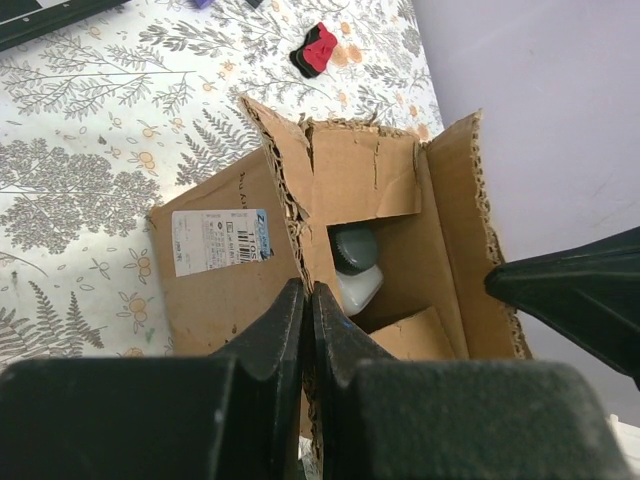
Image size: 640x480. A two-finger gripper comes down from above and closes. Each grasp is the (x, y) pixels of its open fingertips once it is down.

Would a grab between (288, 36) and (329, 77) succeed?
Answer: Yes

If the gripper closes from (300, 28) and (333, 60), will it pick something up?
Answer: Yes

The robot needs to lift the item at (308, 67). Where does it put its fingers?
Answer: [[294, 34], [331, 70]]

